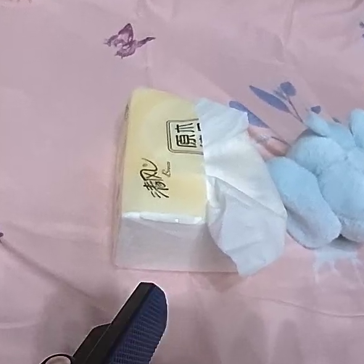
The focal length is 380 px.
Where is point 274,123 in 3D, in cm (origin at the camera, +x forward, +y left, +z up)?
(40.8, -10.1, 6.5)

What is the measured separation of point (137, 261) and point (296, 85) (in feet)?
1.291

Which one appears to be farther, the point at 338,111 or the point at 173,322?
the point at 338,111

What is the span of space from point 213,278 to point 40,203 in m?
0.120

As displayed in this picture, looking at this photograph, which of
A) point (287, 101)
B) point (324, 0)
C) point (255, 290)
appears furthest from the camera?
point (324, 0)

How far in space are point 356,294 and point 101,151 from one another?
220 millimetres

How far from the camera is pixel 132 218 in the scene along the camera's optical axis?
0.637 ft

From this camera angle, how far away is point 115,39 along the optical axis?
419mm

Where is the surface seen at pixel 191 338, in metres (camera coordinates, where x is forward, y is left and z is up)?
(0.198, -0.002, -0.085)

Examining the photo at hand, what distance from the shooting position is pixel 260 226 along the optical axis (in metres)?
0.194

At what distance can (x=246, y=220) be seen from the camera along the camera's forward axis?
19.3 cm

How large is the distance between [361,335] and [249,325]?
0.084m

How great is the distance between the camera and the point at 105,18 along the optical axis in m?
0.449

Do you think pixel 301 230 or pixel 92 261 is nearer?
pixel 92 261

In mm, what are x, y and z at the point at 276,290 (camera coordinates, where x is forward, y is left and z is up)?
(239, -60, -72)

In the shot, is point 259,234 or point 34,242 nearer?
point 259,234

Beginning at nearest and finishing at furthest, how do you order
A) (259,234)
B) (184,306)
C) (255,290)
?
(259,234) → (184,306) → (255,290)

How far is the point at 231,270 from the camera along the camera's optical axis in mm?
238

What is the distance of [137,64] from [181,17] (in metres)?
0.178

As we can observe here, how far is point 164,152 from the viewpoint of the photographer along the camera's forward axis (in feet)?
0.728

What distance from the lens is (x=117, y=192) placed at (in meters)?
0.229

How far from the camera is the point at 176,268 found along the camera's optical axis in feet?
0.745

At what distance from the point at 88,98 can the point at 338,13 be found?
49.8cm
